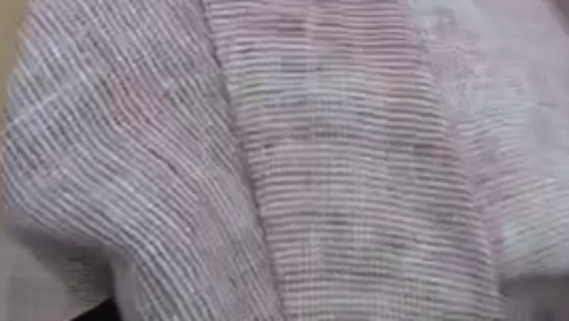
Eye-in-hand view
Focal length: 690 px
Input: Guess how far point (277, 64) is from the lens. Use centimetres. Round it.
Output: Measured from the camera, point (277, 64) is 9 cm away.
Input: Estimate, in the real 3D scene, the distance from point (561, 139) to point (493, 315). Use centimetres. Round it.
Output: The estimated distance from point (493, 315) to point (561, 139) is 3 cm.
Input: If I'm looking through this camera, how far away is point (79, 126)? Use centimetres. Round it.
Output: From the lens, point (79, 126) is about 9 cm away.
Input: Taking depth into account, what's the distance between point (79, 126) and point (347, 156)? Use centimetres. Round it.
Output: The actual distance between point (79, 126) and point (347, 156) is close to 3 cm.
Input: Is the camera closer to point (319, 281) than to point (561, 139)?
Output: yes
